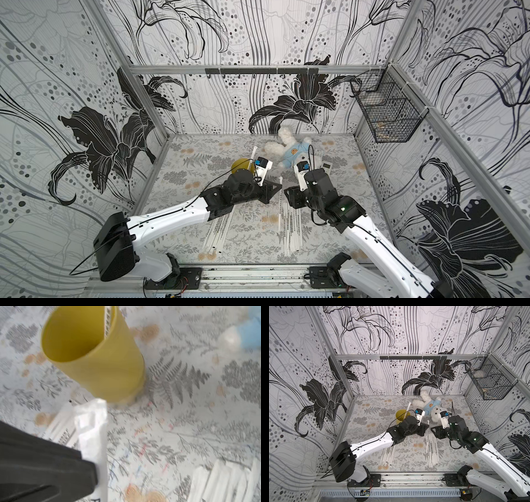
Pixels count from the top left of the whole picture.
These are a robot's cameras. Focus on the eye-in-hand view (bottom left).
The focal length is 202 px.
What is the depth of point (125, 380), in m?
0.31
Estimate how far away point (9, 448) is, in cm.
8.5
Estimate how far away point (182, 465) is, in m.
0.32
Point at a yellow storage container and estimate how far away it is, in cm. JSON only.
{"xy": [94, 359], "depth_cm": 24.8}
